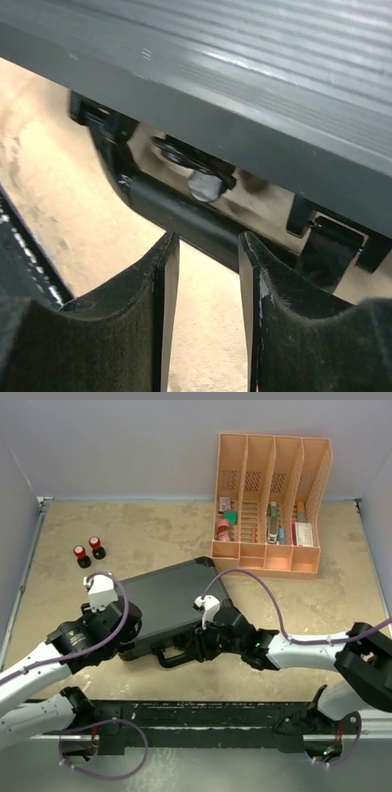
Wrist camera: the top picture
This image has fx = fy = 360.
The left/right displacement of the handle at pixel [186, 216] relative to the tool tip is 11 mm left.
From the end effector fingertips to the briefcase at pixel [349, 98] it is 76 mm.
